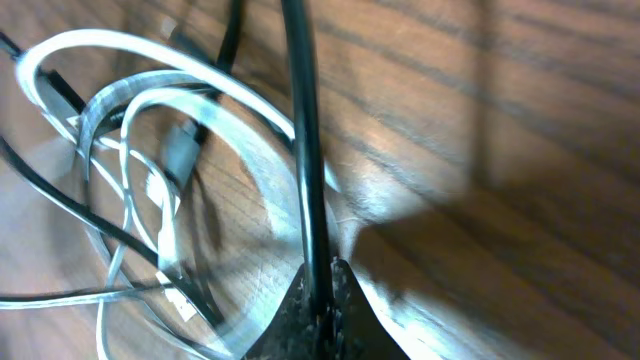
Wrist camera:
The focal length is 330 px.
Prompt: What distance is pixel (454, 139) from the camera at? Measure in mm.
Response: 87 mm

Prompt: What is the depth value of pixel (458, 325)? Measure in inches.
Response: 3.5 in

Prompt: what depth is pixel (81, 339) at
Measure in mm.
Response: 216 mm

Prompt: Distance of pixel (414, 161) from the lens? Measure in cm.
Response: 9.3 cm

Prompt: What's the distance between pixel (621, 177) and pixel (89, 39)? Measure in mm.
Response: 236 mm

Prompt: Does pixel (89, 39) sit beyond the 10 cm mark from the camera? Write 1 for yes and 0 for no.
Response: 1

